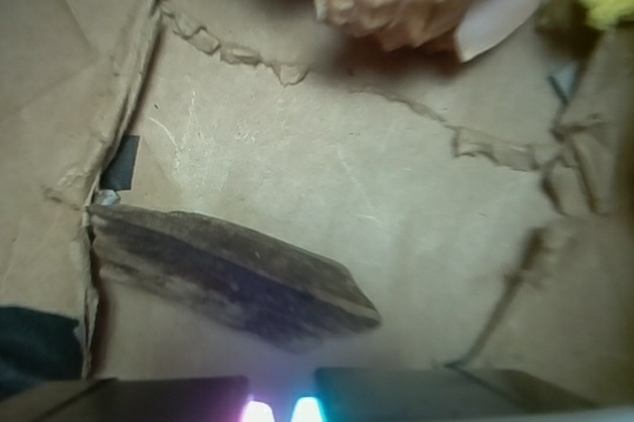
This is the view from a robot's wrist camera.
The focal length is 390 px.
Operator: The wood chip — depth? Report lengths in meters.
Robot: 0.093
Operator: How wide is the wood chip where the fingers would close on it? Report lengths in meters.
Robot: 0.025
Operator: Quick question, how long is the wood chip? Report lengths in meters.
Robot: 0.074
